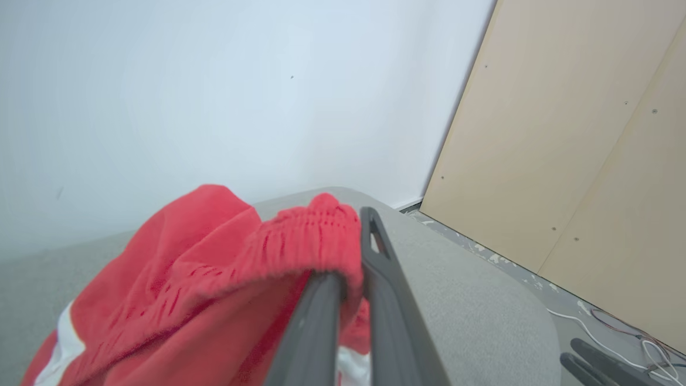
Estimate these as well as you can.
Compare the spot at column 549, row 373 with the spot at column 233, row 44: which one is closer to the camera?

The spot at column 549, row 373 is nearer the lens.

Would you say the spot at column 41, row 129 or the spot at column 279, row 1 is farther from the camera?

My answer is the spot at column 279, row 1.

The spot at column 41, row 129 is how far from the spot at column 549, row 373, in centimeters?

I'd say 73.9 centimetres.

